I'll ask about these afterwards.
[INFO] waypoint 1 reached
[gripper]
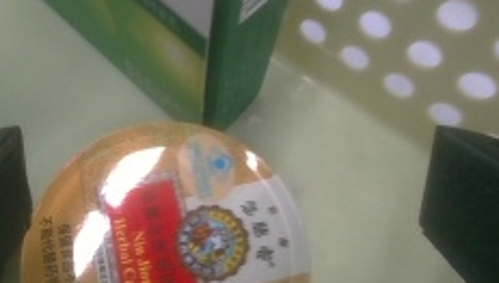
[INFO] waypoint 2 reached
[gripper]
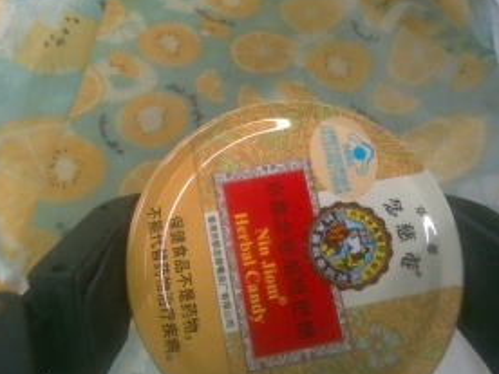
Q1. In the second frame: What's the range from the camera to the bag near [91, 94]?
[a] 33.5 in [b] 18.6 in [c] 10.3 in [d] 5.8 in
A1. c

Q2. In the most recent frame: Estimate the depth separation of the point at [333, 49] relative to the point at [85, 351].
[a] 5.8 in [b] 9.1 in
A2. b

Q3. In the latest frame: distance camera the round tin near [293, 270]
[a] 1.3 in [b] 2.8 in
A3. b

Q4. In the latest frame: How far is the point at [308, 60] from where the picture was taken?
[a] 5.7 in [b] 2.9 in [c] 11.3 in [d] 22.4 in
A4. c

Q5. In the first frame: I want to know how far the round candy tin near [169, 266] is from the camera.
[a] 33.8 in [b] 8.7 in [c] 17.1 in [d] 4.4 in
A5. d

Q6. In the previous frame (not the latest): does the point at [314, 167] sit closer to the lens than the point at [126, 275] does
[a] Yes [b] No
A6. b

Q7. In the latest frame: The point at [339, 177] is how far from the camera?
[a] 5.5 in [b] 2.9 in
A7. b

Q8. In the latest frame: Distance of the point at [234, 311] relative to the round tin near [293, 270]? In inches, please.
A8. 0.5 in

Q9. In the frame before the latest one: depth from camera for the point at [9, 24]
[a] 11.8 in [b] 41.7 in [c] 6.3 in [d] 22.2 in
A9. c

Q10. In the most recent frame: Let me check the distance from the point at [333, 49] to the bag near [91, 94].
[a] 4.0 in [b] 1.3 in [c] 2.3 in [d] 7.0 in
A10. d

